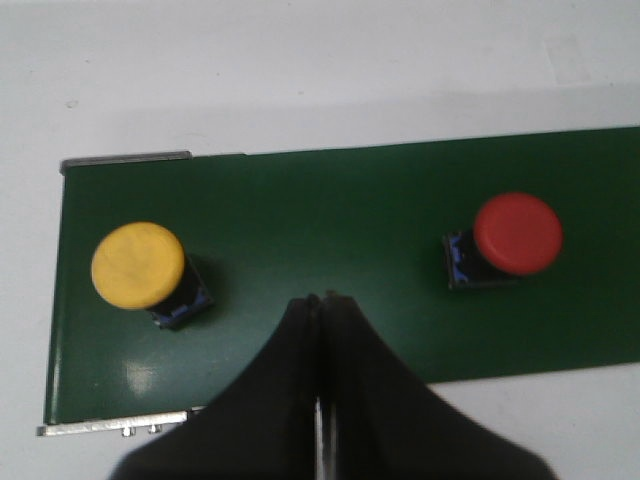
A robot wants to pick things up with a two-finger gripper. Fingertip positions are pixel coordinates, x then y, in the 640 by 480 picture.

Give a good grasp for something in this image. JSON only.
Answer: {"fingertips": [[113, 328], [194, 226]]}

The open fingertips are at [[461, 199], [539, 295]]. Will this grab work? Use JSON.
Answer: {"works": true}

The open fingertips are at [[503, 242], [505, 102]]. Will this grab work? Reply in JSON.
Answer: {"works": false, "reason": "finger_hits_object"}

